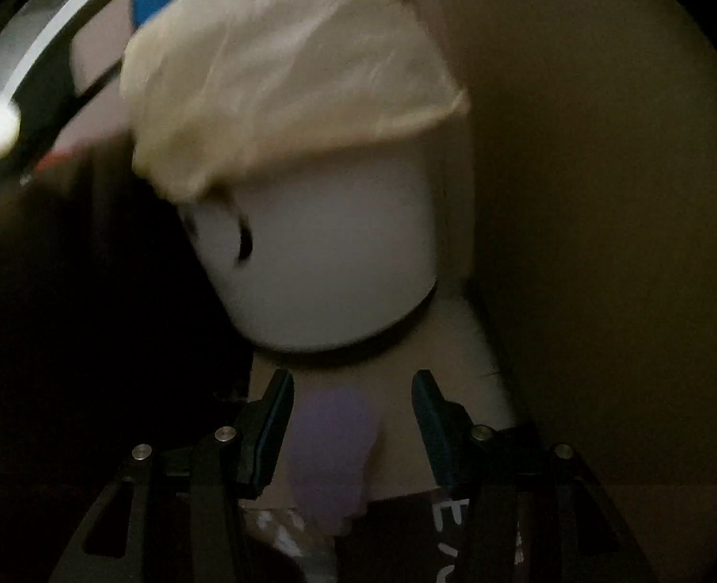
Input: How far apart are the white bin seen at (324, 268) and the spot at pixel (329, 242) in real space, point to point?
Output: 1.7 cm.
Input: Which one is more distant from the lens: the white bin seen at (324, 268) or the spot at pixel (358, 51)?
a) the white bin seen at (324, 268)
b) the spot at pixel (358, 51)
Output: a
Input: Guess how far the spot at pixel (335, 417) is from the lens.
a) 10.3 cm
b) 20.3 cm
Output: b
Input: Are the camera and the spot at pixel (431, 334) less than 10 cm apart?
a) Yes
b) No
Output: b
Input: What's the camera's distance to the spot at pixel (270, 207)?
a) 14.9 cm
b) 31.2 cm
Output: a
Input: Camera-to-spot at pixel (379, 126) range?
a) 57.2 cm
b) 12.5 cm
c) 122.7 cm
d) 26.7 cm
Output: b
